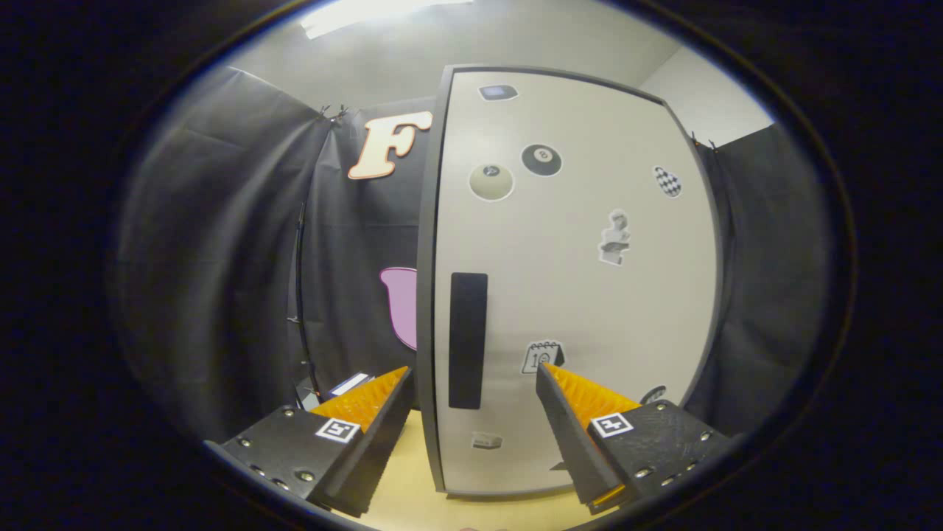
what is distance between the upright dark handle at pixel (467, 339) and the closed cabinet door at pixel (575, 294)
Roughly is fine. Spell it out. Four inches.
